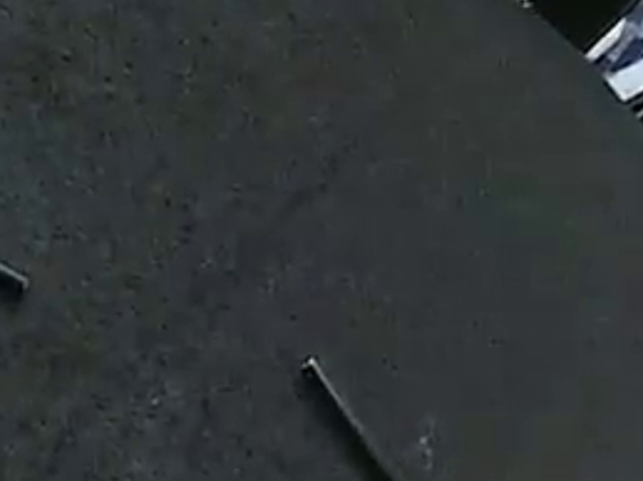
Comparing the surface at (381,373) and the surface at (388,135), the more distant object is the surface at (388,135).
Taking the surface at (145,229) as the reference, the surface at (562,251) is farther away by 9.5 cm.
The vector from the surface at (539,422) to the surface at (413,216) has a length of 6.4 cm.
